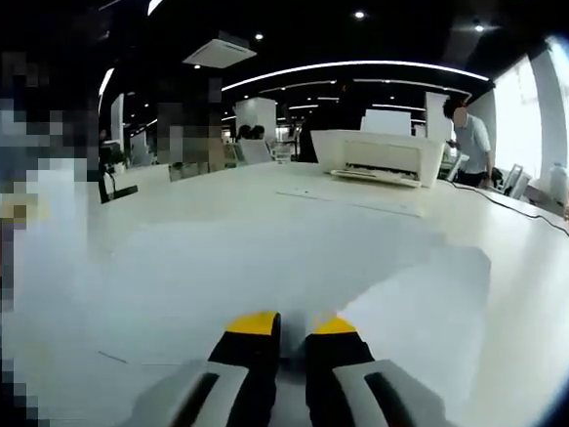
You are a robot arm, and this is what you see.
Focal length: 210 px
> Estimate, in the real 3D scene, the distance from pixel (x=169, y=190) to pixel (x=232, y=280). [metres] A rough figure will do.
Roughly 0.50 m in a straight line.
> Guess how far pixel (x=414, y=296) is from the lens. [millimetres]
It's roughly 123 mm from the lens.
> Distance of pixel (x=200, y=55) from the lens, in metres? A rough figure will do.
2.32 m.
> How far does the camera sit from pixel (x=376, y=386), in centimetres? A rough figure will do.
Pixel (x=376, y=386) sits about 5 cm away.
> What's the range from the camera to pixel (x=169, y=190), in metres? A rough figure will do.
0.54 m or so.
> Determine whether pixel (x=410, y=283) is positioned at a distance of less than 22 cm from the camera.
yes
